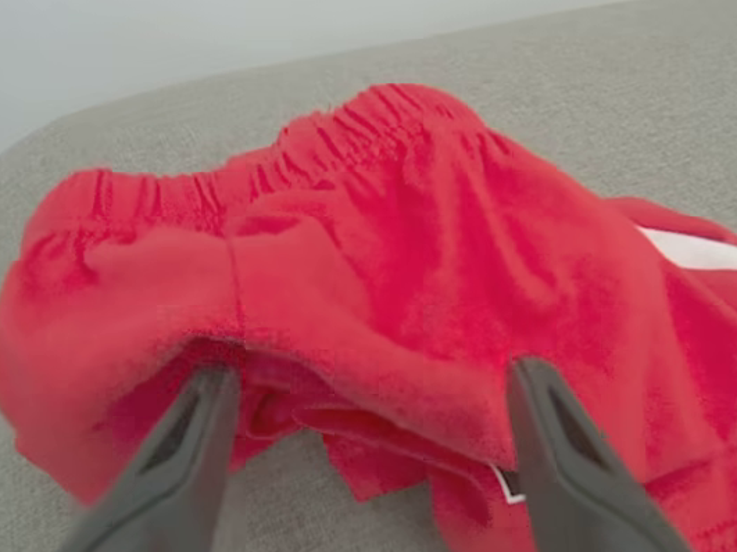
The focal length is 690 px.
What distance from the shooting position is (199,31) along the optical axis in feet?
2.126

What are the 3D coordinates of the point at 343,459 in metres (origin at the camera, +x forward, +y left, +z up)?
(0.190, 0.007, -0.051)

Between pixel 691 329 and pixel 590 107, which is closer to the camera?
pixel 691 329

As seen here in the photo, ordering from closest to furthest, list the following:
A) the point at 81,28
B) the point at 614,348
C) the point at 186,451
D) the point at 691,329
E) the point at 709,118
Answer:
the point at 186,451 < the point at 614,348 < the point at 691,329 < the point at 709,118 < the point at 81,28

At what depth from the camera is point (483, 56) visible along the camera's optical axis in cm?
40.2

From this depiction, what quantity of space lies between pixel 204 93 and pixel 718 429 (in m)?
0.305

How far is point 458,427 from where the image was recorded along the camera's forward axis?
0.130m

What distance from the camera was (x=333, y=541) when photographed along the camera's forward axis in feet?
0.618

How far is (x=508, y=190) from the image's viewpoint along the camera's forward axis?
0.163m

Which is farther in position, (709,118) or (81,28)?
(81,28)

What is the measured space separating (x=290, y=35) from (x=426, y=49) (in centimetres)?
31.0

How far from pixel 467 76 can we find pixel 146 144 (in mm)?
170

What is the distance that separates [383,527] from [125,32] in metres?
0.560

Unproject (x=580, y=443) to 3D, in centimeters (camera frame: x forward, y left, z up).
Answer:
(9.1, -2.8, -2.2)

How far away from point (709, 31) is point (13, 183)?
0.393 m

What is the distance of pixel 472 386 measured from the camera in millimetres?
131

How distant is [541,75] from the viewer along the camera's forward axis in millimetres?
384

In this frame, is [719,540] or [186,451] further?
[719,540]

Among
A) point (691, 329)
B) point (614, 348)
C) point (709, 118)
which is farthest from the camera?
point (709, 118)

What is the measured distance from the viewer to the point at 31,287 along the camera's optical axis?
128 mm

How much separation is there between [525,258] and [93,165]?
243 millimetres

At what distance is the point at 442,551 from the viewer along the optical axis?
0.186 meters

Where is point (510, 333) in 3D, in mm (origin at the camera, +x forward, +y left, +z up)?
(152, -31, -13)
